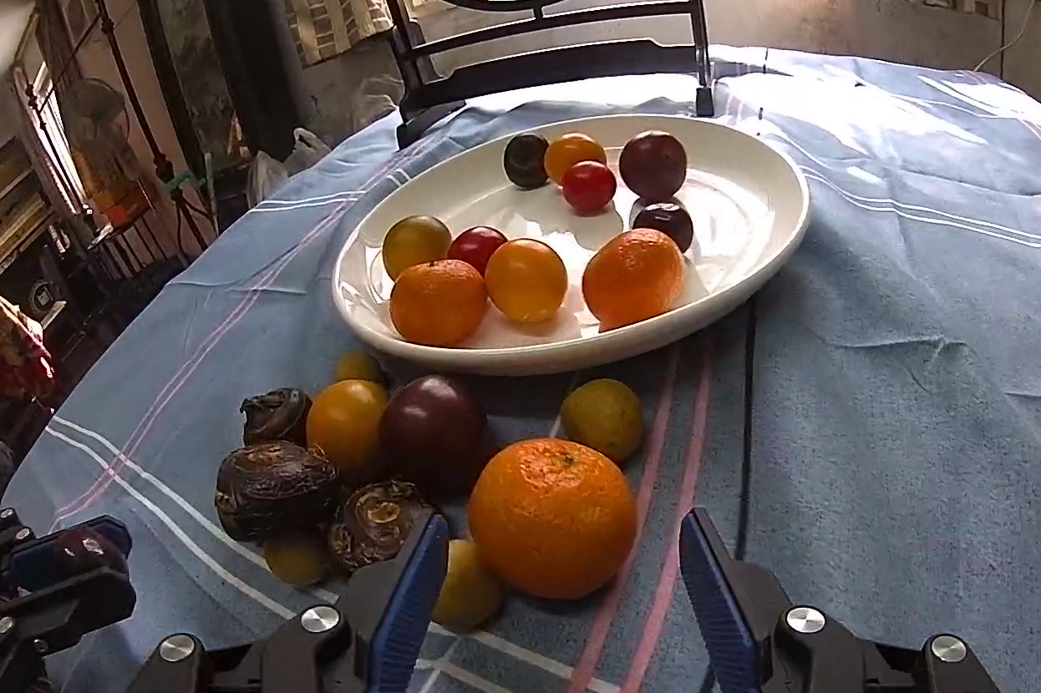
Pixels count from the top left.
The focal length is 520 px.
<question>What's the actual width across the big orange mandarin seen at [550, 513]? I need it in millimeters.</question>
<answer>Looks like 45 mm.</answer>
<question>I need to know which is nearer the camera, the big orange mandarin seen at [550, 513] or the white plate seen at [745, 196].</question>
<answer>The big orange mandarin sits closer.</answer>
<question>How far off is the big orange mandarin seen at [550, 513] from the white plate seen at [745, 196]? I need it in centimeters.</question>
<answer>approx 22.1 cm</answer>
